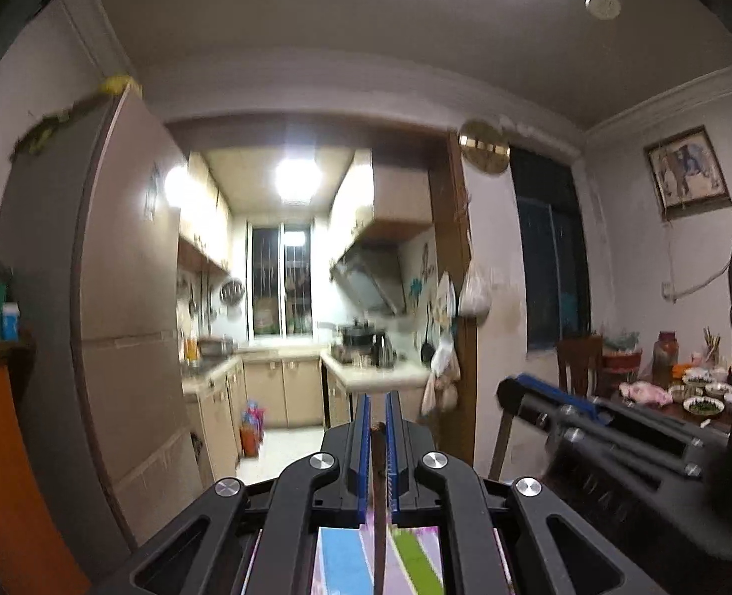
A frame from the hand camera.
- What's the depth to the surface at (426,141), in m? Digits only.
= 1.53
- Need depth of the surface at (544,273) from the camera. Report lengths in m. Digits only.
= 1.68
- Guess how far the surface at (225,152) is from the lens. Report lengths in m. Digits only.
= 1.91
